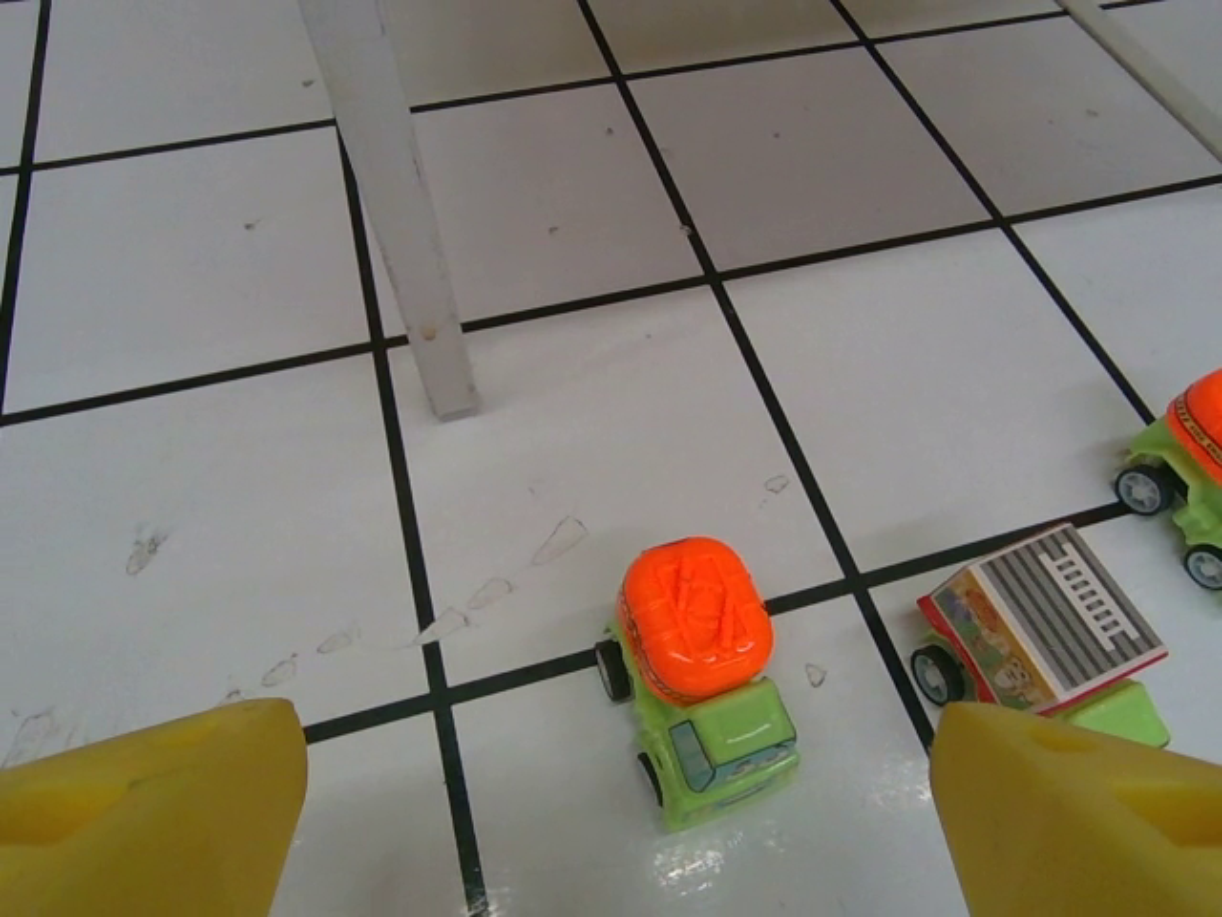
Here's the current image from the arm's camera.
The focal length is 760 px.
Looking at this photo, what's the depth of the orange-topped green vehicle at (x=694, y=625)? about 13.9 cm
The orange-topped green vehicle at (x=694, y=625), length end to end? about 5.2 cm
